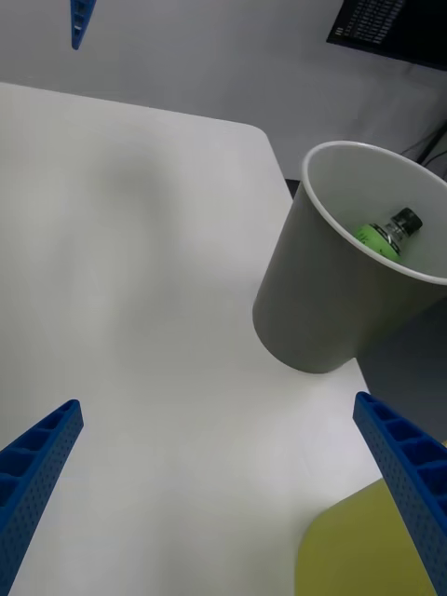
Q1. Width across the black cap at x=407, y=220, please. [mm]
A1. 28 millimetres

